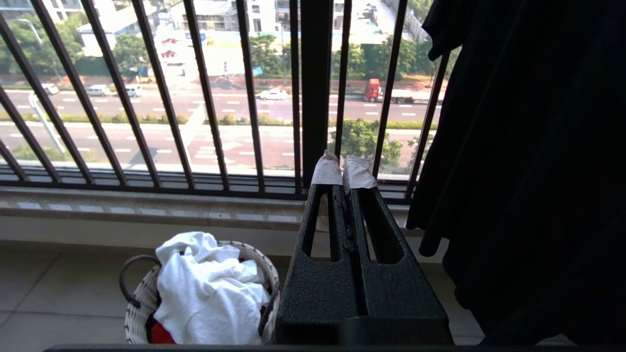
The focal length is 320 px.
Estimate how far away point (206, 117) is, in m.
1.02
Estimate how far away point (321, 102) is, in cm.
96.1
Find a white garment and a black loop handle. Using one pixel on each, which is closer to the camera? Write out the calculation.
White garment: pixel (213, 295), depth ≈ 76.2 cm
Black loop handle: pixel (144, 257), depth ≈ 86.9 cm
Compare the depths: 76.2 < 86.9
Closer: white garment
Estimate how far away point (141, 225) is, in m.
1.19
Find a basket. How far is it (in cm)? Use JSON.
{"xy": [142, 307], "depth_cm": 85.1}
